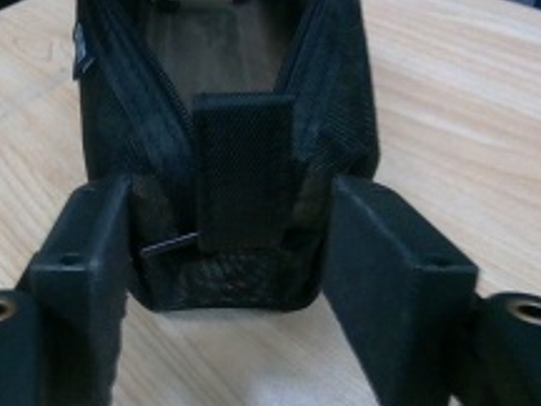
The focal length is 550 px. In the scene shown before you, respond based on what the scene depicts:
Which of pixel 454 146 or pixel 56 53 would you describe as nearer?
pixel 454 146

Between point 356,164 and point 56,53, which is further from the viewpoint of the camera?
point 56,53

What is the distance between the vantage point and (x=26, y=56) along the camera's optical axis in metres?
0.25

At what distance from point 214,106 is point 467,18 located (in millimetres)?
245

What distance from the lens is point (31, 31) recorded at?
26.8 cm

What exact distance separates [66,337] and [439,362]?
51 mm

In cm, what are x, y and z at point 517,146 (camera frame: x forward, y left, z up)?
(22.8, -9.3, 2.2)

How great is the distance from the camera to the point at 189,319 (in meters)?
0.16

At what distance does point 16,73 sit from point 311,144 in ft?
0.62

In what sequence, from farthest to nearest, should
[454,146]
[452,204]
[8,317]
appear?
[454,146] → [452,204] → [8,317]

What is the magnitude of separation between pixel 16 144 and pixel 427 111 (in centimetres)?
17.0

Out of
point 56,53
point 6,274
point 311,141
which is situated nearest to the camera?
point 311,141

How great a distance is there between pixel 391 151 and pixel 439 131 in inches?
0.97

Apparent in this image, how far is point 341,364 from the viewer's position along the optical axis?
15.7 cm

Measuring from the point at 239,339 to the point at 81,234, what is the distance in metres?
0.09

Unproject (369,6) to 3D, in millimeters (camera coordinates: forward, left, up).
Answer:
(300, -51, 104)

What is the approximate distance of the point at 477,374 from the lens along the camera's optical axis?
0.242ft

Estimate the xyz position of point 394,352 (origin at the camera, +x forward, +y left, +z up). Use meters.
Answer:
(0.080, -0.017, -0.021)

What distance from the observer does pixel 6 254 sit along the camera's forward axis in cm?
17.1

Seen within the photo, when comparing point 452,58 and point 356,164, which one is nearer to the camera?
point 356,164

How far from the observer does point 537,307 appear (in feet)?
0.24

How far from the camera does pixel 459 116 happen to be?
0.24m

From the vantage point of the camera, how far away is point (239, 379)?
0.495 ft
